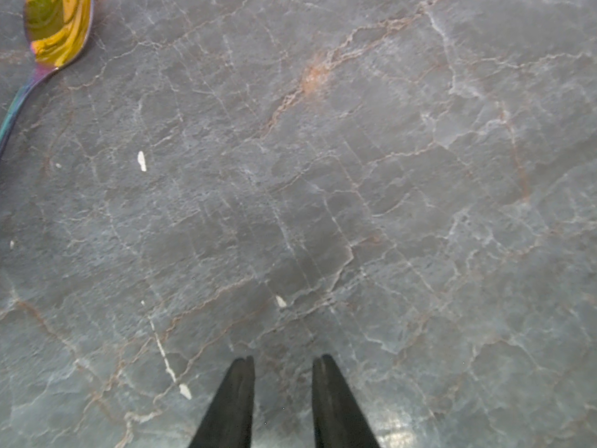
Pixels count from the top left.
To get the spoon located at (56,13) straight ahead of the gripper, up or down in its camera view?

up

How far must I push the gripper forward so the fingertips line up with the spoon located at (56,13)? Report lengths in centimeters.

9.0

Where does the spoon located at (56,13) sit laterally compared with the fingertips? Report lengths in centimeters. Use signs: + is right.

-10.1

